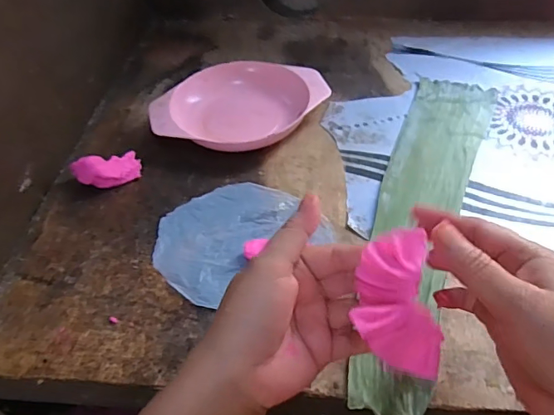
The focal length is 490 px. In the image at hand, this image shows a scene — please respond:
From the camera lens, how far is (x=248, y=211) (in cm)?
44.3

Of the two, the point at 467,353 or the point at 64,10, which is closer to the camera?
the point at 467,353

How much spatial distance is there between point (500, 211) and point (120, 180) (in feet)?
1.169

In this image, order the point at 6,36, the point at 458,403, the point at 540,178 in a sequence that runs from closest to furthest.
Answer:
1. the point at 458,403
2. the point at 6,36
3. the point at 540,178

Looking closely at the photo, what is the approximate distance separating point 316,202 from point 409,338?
0.295ft

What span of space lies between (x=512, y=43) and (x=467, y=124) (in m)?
0.199

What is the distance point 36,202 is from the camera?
0.466m

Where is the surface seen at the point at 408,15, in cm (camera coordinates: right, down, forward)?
(19.0, -27.8, 69.8)

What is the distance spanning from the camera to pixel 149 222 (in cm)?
44.8

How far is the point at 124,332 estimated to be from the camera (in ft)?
1.212

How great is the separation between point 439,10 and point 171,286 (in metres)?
0.557

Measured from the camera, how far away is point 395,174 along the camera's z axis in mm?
463

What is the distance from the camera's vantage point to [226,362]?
248 mm

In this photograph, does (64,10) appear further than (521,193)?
Yes

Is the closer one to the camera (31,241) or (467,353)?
(467,353)

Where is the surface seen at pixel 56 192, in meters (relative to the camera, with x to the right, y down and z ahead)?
(-0.216, -0.014, 0.482)

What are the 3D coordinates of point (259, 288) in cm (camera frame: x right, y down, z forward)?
(-0.9, 4.2, 25.5)

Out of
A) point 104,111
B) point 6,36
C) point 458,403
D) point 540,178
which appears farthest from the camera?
point 104,111

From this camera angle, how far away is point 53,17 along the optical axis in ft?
1.562

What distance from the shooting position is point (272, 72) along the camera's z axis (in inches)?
21.35

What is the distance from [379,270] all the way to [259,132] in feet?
0.964

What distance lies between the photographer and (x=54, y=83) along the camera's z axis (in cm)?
48.3

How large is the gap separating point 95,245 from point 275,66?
0.896ft
